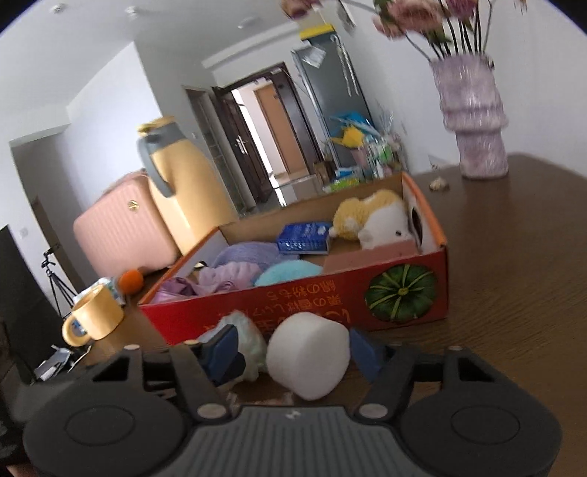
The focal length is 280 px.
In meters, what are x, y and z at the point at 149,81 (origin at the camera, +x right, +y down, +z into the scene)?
(-1.535, -1.738, 2.322)

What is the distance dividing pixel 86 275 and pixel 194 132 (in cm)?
281.6

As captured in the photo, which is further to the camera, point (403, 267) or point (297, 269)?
point (297, 269)

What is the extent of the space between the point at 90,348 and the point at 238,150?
13.629ft

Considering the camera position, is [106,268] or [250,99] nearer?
[106,268]

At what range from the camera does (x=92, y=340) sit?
1.388 ft

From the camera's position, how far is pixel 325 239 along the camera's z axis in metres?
0.379

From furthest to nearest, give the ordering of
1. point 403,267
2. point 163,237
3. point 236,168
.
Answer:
1. point 236,168
2. point 163,237
3. point 403,267

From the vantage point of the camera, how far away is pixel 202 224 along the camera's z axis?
505 mm

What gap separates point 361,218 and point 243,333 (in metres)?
0.214

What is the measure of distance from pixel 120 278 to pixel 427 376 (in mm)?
657

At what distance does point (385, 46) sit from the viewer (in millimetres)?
1281

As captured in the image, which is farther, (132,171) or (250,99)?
(250,99)

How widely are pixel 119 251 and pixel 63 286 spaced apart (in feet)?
8.142

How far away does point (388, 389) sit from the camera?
0.212ft

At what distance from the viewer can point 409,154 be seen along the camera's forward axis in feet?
5.831

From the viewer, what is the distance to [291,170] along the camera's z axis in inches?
198.00

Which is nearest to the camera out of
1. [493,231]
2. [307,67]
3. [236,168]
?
[493,231]

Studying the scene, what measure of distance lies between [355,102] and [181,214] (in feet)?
9.097

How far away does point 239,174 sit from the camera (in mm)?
4066

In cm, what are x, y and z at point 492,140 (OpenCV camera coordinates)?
(36.7, -19.2, 38.9)

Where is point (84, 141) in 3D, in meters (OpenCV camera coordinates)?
(-2.632, -1.312, 2.587)

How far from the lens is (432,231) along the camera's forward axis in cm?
20.7
